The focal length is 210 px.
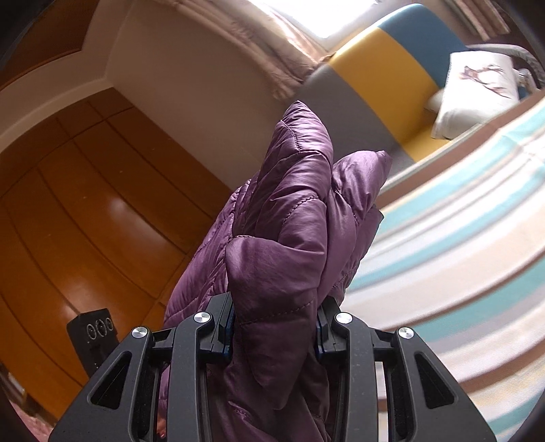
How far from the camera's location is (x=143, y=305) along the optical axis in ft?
3.287

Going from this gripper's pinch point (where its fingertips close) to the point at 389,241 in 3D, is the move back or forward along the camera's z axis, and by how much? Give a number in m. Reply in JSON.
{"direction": "forward", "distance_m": 0.125}

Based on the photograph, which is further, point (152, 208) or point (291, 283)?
point (152, 208)

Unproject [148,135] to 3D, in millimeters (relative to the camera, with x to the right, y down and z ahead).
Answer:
(-1090, -811, 1485)

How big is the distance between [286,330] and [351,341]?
26 millimetres

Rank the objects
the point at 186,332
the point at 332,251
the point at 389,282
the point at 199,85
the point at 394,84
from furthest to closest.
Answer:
1. the point at 199,85
2. the point at 394,84
3. the point at 389,282
4. the point at 332,251
5. the point at 186,332

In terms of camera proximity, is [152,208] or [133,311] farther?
[152,208]

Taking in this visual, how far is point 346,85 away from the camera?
798mm

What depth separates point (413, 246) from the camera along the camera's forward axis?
215 mm

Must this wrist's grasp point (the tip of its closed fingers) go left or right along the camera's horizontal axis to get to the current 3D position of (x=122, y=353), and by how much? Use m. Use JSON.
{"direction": "left", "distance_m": 0.055}

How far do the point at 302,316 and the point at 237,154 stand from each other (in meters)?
1.665

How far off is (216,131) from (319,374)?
5.646ft

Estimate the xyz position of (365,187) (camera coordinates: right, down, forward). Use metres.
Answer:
(0.054, -0.023, 0.113)

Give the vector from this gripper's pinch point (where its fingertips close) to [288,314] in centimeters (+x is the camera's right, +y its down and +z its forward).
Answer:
(0.5, -0.2, -5.2)

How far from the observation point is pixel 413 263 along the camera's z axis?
19.8cm

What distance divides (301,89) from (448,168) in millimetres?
948

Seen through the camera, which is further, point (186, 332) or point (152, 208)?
point (152, 208)

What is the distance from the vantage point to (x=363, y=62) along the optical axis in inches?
27.48

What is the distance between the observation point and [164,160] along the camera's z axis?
151.0cm

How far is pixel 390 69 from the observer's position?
0.654m

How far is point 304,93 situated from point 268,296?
1.121 meters

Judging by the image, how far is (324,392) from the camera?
7.1 cm

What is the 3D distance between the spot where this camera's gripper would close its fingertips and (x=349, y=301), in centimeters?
15.6

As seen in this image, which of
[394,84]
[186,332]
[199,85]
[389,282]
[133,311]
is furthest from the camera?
[199,85]

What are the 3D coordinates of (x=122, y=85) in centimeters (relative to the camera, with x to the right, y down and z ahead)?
(-152.6, -145.2, 135.0)

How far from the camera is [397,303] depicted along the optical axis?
0.600ft

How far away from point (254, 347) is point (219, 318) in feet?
0.069
